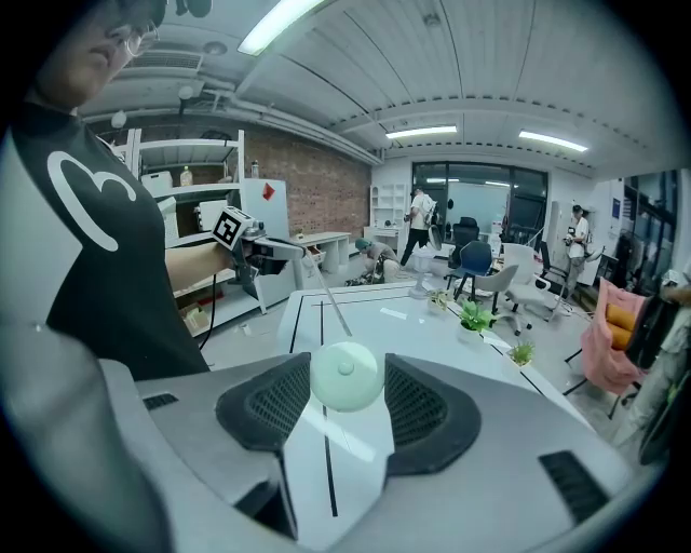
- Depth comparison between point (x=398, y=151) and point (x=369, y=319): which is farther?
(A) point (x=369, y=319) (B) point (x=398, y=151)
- (B)
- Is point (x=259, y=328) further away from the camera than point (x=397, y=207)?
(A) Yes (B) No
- (B)
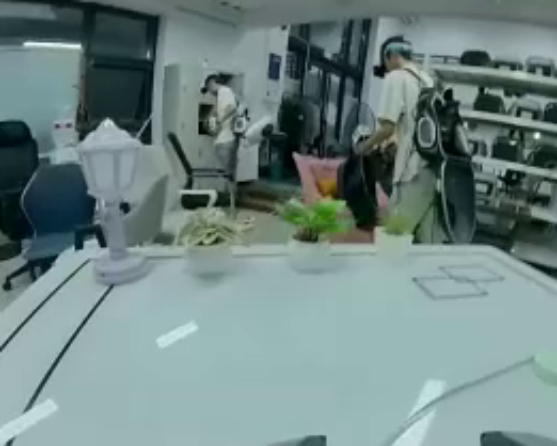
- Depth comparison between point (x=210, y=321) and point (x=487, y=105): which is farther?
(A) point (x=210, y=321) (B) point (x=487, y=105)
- (B)
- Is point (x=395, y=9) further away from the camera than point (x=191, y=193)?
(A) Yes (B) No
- (A)
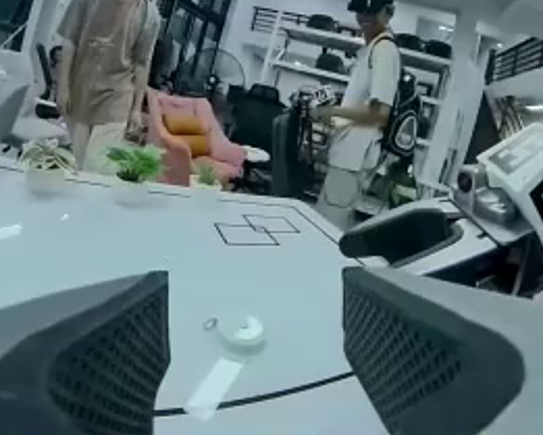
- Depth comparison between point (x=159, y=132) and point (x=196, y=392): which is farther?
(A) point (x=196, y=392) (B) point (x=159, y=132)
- (B)
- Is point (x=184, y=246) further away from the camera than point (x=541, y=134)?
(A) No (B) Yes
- (B)
